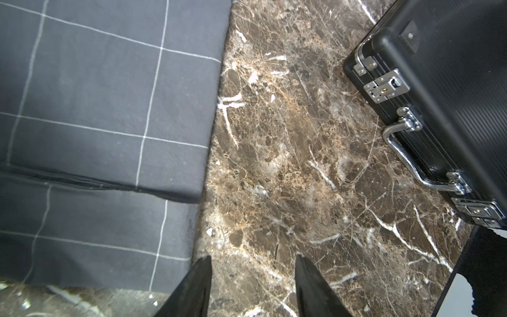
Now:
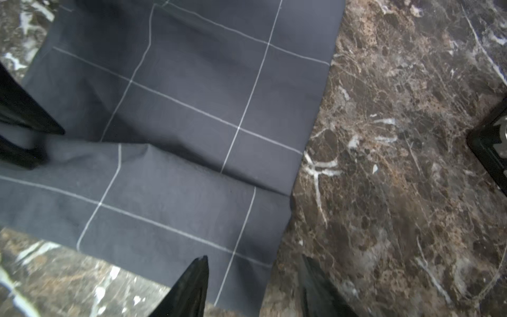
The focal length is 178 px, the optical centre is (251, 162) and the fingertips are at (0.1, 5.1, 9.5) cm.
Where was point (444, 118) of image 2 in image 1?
[325, 51]
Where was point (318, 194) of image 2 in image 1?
[228, 123]
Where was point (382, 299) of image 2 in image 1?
[286, 194]
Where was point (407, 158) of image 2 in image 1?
[298, 86]
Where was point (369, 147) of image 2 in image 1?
[267, 80]
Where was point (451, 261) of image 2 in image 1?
[334, 160]
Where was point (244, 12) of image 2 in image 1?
out of view
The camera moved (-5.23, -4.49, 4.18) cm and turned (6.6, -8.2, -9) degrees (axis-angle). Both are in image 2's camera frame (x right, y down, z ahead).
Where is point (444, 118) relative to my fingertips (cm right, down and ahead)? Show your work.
In image 1: (325, 51)
Lens distortion: small
With the camera's turn undone = (325, 51) rotated by (-6.6, 8.2, 9) degrees = (367, 85)
Shift in x = 367 - 444 = -77 px
Pixels from centre = 367 - 251 = 116 px
Depth = (focal length * move right - pixels from centre * move ahead) / shift = (178 * (-5.23) - 116 * 4.18) / (-77) = (-930.94 - 484.88) / (-77) = -1415.82 / (-77) = 18.4 cm
Right of the camera ≈ 20.1 cm
Down from the camera ≈ -4.3 cm
Offset = (right, down, depth) - fingertips = (20.1, -4.3, 18.4) - (0.1, 5.1, 9.5) = (20.0, -9.4, 8.9) cm
Between the fingers? no
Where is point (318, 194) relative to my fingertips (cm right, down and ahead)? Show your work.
In image 1: (228, 123)
Lens distortion: small
With the camera's turn undone = (228, 123) rotated by (-6.6, 8.2, 9) degrees = (258, 143)
Shift in x = 258 - 318 = -60 px
Pixels from centre = 258 - 251 = 7 px
Depth = (focal length * move right - pixels from centre * move ahead) / shift = (178 * (-5.23) - 7 * 4.18) / (-60) = (-930.94 - 29.26) / (-60) = -960.2 / (-60) = 16.0 cm
Right of the camera ≈ 6.1 cm
Down from the camera ≈ 2.7 cm
Offset = (right, down, depth) - fingertips = (6.1, 2.7, 16.0) - (0.1, 5.1, 9.5) = (6.0, -2.4, 6.5) cm
Between the fingers? no
